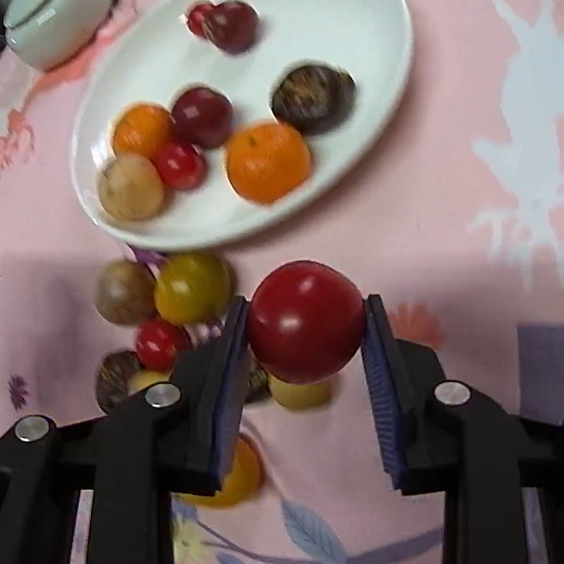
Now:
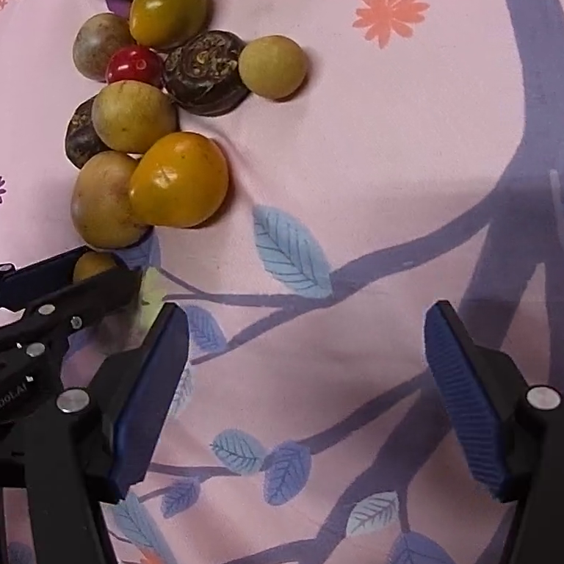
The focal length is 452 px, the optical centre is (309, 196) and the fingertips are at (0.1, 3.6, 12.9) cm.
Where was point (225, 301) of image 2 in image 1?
[257, 558]
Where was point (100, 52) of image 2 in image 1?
[123, 306]
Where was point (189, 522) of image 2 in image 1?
out of view
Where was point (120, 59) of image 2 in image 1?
[148, 334]
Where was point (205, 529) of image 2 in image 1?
out of view
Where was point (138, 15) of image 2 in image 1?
[163, 289]
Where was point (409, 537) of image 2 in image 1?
out of view
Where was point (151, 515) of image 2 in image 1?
out of view
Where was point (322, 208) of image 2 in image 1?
[342, 509]
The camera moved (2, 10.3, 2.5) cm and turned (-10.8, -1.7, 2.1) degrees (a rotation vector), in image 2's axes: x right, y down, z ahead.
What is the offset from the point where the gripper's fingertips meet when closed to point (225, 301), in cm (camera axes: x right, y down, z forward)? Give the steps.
Match in image 1: (257, 558)
Lens distortion: too large to triangulate
Estimated depth ≈ 17.7 cm
Right of the camera = (x − centre x) × depth / focal length = (225 − 309) × 17.7 / 452 = -3.3 cm
Down from the camera = (y − centre y) × depth / focal length = (301 − 196) × 17.7 / 452 = 4.1 cm
From the fingertips = (right, down, depth) − fingertips = (-3.3, 4.1, 17.7) − (0.1, 3.6, 12.9) = (-3.4, 0.5, 4.8) cm
Between the fingers? no
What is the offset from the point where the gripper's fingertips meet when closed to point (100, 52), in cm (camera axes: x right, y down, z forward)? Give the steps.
Match in image 1: (123, 306)
Lens distortion: too large to triangulate
Estimated depth ≈ 22.5 cm
Right of the camera ≈ -11.7 cm
Down from the camera ≈ -8.1 cm
From the fingertips = (right, down, depth) − fingertips = (-11.7, -8.1, 22.5) − (0.1, 3.6, 12.9) = (-11.8, -11.7, 9.6) cm
Between the fingers? no
